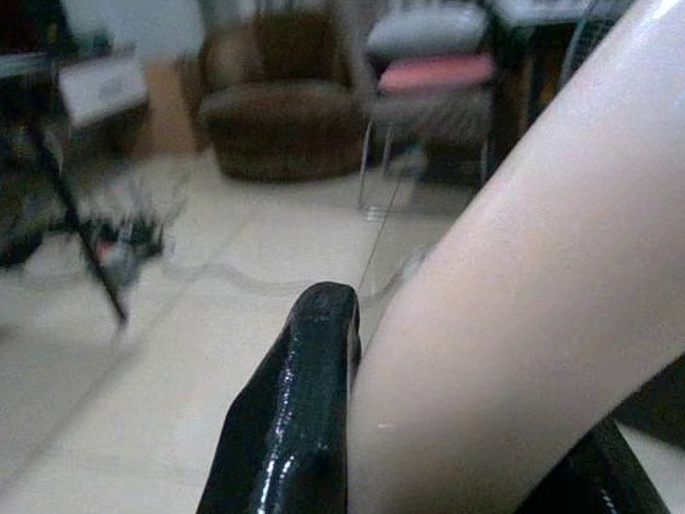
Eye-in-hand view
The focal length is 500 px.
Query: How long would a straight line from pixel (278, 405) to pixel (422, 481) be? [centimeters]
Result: 1.9 centimeters
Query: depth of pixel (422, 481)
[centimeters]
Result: 5.7 centimeters
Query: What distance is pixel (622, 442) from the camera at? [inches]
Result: 2.6 inches
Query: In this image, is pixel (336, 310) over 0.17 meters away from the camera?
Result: No
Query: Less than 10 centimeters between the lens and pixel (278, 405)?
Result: Yes
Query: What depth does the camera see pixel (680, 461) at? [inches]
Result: 31.4 inches
